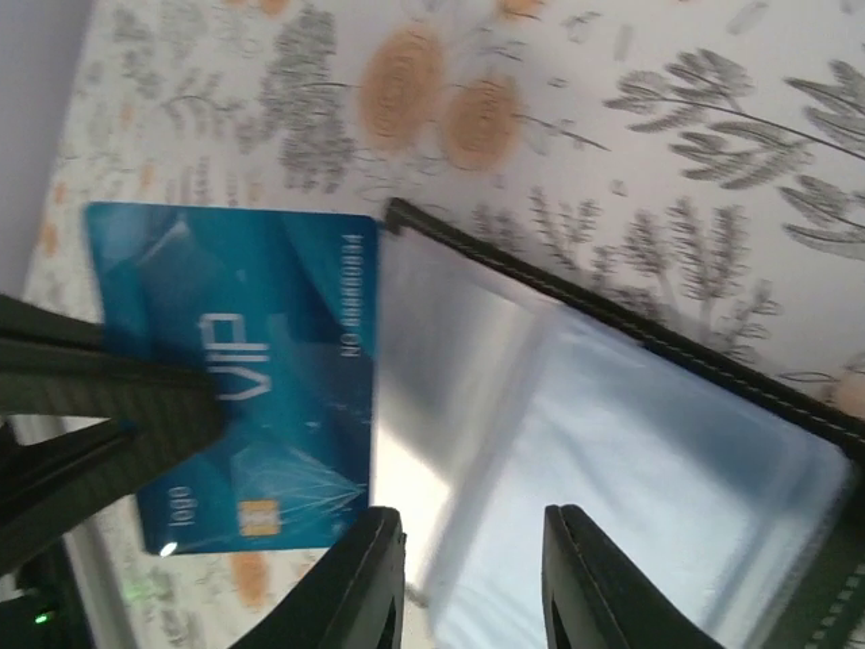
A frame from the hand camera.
Question: Is it a move to the right to line the TCP up with the blue VIP card located at 237,287? Return a boolean.
Answer: False

Question: depth of the blue VIP card located at 237,287
A rough figure will do.
Answer: 12 cm

Question: Along the tool's up/down axis, how far is the blue VIP card located at 237,287 from the gripper's pointing line? A rough figure will do.
Answer: Up 3 cm

